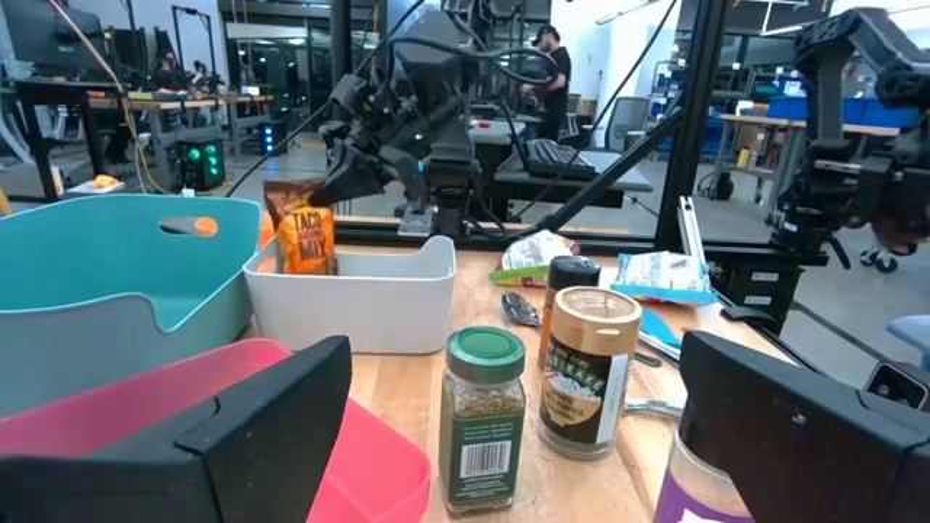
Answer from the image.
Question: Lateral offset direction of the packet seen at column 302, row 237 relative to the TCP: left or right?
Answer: left

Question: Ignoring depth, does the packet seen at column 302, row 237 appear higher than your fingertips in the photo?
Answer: yes

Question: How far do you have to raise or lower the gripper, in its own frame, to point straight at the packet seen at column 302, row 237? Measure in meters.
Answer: down 0.082 m

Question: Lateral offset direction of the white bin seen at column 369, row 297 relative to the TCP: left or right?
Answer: left

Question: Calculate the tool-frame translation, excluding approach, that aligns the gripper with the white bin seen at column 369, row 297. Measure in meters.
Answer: left 0.100 m, down 0.114 m

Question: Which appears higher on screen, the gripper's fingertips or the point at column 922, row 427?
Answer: the gripper's fingertips

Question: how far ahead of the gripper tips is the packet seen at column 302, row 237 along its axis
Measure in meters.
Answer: about 0.370 m

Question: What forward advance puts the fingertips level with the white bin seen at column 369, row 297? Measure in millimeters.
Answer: about 290 mm

